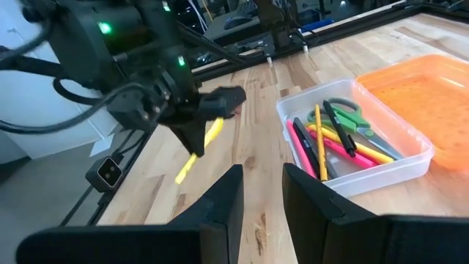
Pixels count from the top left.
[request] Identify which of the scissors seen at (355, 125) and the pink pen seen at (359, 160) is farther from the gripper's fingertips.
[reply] The scissors
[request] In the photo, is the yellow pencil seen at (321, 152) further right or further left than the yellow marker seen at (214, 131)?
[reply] Right
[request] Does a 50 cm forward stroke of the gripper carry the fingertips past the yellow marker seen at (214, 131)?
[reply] Yes
